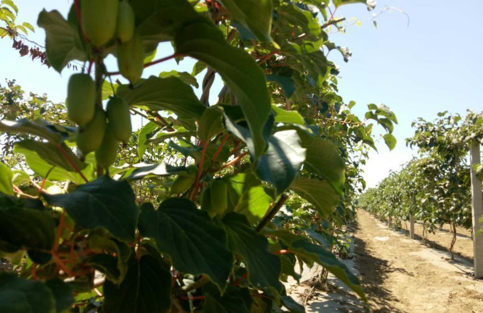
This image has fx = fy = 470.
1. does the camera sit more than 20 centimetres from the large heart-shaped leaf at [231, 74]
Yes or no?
yes
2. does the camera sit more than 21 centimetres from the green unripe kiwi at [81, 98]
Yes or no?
yes
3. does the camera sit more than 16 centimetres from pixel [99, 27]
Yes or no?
yes
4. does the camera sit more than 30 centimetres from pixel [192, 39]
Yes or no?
yes
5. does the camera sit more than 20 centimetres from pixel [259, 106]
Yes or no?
yes
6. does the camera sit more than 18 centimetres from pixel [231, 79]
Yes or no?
yes
